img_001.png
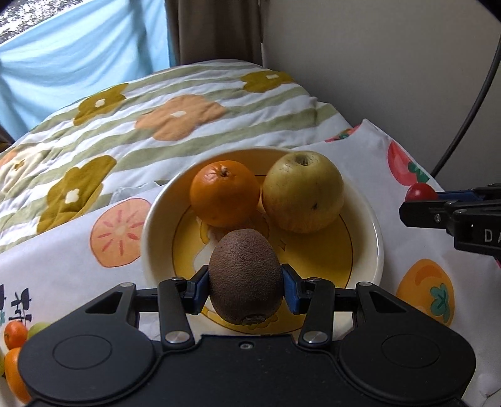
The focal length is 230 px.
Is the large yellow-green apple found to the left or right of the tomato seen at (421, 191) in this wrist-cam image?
Left

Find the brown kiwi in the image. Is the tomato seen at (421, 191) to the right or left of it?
Right

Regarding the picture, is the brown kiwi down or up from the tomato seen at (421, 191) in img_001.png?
Down

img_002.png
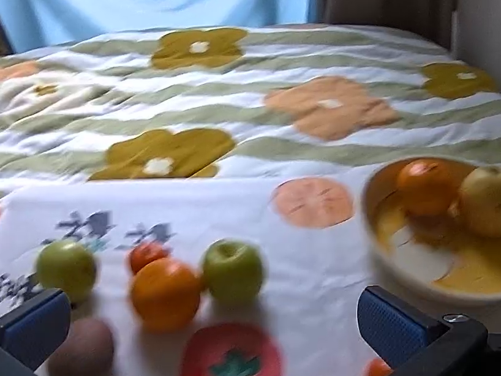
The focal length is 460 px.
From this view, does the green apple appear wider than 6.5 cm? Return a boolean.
False

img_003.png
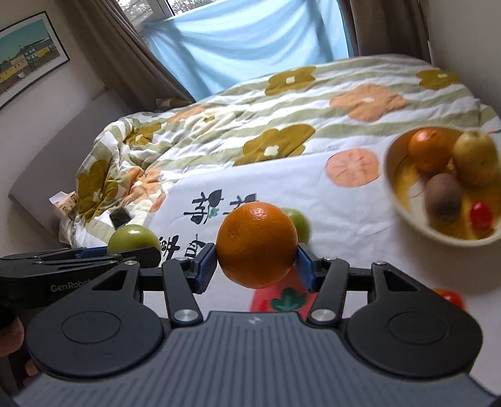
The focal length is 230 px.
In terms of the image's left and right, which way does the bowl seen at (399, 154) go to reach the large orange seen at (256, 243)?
Left

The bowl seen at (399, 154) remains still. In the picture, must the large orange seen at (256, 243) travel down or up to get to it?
Up

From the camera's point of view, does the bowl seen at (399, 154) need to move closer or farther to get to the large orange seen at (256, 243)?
Closer

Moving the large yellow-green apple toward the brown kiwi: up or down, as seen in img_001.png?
Down

